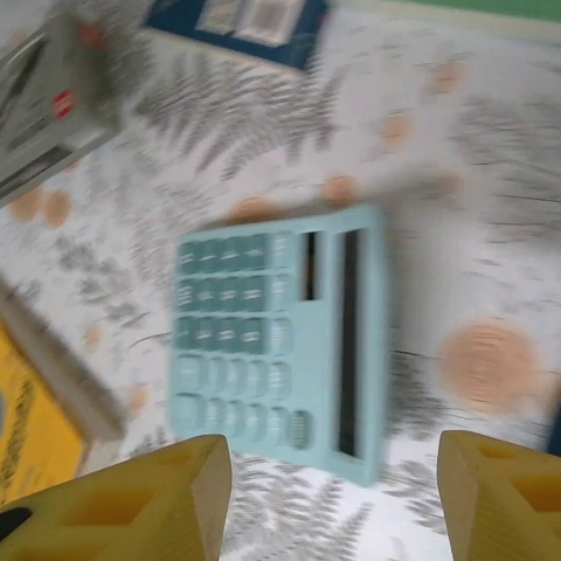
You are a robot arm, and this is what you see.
If detections are sorted by top-left-origin y in ascending order, which comes first, the dark blue book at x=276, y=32 or the pale blue calculator?

the dark blue book

Which of the dark blue book or the pale blue calculator leaves more empty space between itself and the top of the image?

the pale blue calculator

